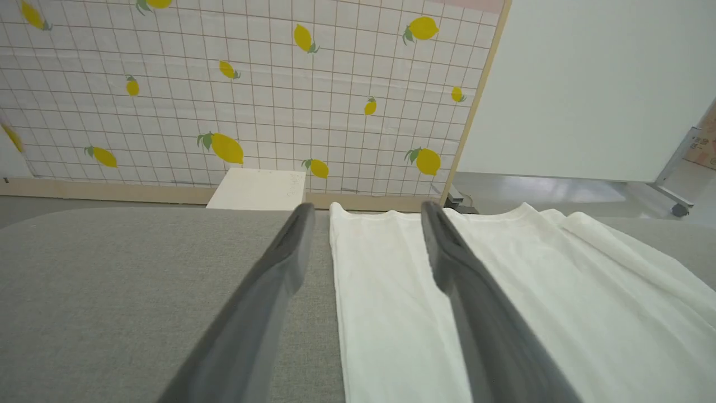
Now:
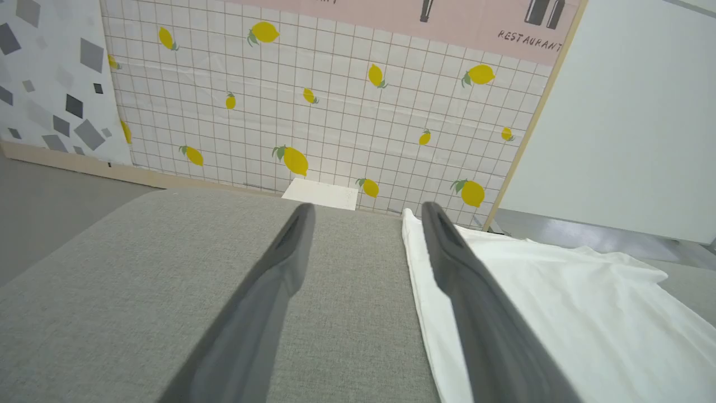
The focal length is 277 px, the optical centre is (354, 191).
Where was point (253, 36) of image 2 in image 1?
[142, 2]
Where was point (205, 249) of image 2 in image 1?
[49, 314]
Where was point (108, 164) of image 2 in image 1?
[5, 180]
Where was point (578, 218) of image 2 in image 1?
[533, 172]
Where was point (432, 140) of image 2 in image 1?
[379, 109]
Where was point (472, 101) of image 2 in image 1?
[417, 60]
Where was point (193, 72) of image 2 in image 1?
[77, 55]
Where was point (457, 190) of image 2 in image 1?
[412, 160]
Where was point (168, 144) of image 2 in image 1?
[69, 147]
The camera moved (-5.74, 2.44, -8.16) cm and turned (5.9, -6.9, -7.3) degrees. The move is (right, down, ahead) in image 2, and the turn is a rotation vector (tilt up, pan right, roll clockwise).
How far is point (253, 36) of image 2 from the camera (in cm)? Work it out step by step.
In image 1: (142, 2)
Lens distortion: too large to triangulate
Depth by eye: about 75.0 cm
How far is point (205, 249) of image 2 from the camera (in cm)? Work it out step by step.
In image 1: (49, 314)
Lens distortion: too large to triangulate
Depth by eye: about 29.4 cm
